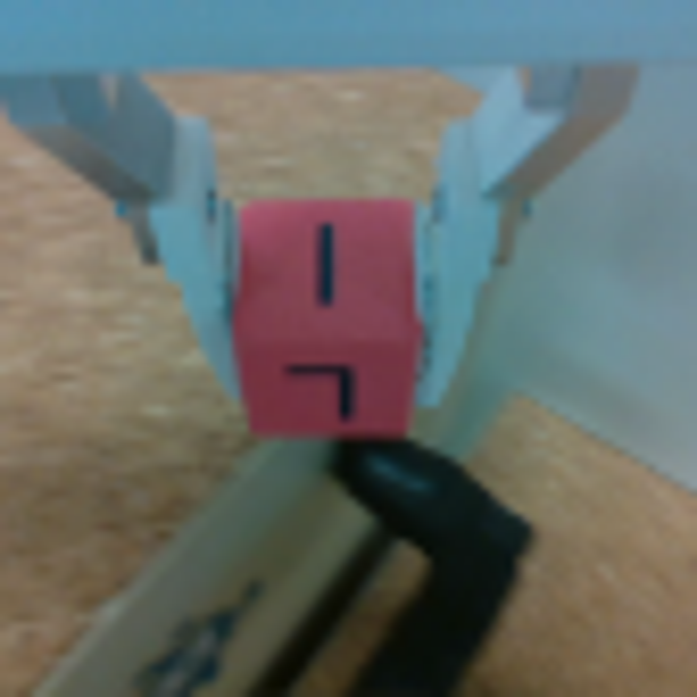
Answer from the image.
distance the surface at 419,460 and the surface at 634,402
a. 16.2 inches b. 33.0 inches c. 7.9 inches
c
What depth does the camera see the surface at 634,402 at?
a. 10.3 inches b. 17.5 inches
b
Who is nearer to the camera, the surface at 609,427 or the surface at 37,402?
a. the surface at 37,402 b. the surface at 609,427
a
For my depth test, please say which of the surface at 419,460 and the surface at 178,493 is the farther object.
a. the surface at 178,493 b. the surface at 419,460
b
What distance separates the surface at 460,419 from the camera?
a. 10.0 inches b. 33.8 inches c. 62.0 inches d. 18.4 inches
d
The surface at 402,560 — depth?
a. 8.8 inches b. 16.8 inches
b
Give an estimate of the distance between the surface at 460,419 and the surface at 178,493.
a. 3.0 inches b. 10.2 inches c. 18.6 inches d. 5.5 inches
b
